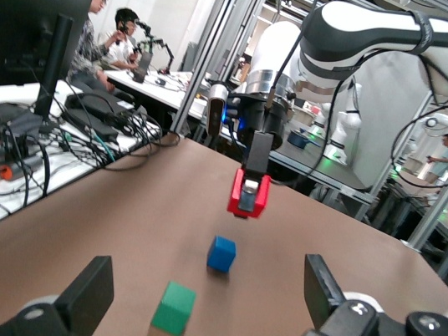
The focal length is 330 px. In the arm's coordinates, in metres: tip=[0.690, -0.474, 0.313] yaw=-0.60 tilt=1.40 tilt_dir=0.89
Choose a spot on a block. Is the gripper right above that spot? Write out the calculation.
Block: at (174, 310)
Where the gripper would land: below the image
Offset right in the image: about 0.043 m
Offset up in the image: about 0.261 m
Image right, in the arm's axes = (cos(yaw), sin(yaw)) = (cos(-0.60), sin(-0.60)) = (0.825, -0.565)
Image up, in the arm's axes = (-sin(yaw), cos(yaw)) = (0.565, 0.825)
Move = offset right * image right + offset up * image up = 0.043 * (0.825, -0.565) + 0.261 * (0.565, 0.825) = (0.183, 0.191) m
New position = tip + move = (0.690, -0.474) + (0.183, 0.191) = (0.873, -0.283) m
Length of the move = sqrt(0.183^2 + 0.191^2) = 0.265 m
Lined up (within 0.02 m)? 0.265 >= 0.02, so no
